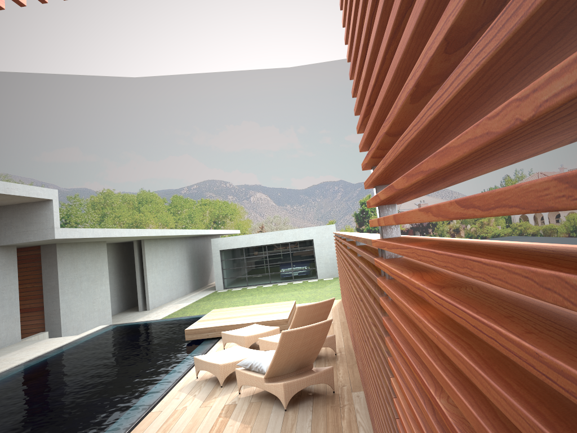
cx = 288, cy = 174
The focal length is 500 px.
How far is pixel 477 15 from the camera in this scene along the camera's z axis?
0.64 m

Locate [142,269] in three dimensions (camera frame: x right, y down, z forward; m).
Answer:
(-6.34, 4.14, 21.68)

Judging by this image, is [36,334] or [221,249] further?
[221,249]

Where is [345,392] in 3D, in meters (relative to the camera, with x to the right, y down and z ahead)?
(0.63, 2.43, 5.56)

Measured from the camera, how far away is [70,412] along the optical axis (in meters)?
6.04

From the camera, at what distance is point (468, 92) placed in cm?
68

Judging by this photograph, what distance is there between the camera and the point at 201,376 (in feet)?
22.7

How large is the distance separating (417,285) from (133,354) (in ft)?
29.5

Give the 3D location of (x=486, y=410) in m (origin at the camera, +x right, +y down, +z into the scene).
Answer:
(0.32, 0.38, 0.81)

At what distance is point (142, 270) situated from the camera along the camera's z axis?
2168cm

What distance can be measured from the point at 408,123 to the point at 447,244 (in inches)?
13.6

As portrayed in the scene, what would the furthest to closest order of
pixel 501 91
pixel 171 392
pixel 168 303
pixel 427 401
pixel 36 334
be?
pixel 168 303 → pixel 36 334 → pixel 171 392 → pixel 427 401 → pixel 501 91

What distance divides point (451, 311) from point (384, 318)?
1337mm

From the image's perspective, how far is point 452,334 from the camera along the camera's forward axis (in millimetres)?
988

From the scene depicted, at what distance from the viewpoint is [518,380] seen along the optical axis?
0.68 metres

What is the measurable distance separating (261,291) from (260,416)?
18.6 meters

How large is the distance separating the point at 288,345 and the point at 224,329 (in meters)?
4.52

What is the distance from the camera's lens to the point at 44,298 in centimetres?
1420

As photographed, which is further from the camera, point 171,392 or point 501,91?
point 171,392

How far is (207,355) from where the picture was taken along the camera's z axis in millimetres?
6947

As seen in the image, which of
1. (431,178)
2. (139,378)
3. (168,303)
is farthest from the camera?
(168,303)

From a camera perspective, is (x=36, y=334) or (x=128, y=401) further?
(x=36, y=334)

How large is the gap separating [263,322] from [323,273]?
1734 cm
